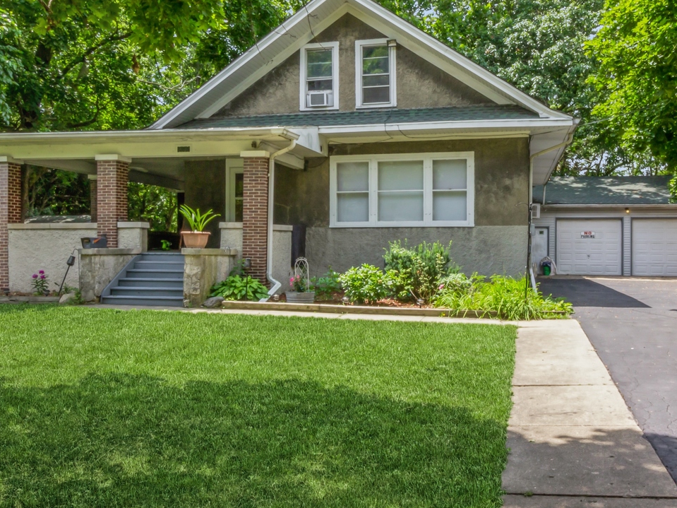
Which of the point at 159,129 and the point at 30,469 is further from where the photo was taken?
the point at 159,129

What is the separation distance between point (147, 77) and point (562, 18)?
646 inches

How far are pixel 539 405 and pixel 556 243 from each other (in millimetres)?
19176

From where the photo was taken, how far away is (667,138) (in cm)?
973

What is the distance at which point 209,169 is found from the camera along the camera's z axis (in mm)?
14584

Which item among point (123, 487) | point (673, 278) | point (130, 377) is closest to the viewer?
point (123, 487)

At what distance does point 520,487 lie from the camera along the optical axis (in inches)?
136

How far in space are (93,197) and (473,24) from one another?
1648 centimetres

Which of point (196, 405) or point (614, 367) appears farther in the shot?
point (614, 367)

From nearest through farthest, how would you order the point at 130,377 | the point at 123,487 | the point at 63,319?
1. the point at 123,487
2. the point at 130,377
3. the point at 63,319

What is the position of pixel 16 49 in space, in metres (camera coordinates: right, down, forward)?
(-8.09, -5.17, 15.21)

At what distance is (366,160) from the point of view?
1292 cm

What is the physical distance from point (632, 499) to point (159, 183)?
634 inches

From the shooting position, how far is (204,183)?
14650 millimetres

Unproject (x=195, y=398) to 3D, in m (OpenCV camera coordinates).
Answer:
(-1.19, 1.20, 5.21)

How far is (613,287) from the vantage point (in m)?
16.8

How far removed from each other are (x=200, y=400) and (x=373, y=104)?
9.72 meters

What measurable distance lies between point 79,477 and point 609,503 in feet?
9.78

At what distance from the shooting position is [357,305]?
1092 centimetres

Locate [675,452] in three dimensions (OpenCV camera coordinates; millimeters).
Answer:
(2256, 1319, 3986)

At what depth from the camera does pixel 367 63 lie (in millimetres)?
13642

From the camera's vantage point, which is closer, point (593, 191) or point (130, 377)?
point (130, 377)

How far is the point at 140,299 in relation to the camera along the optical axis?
11639mm
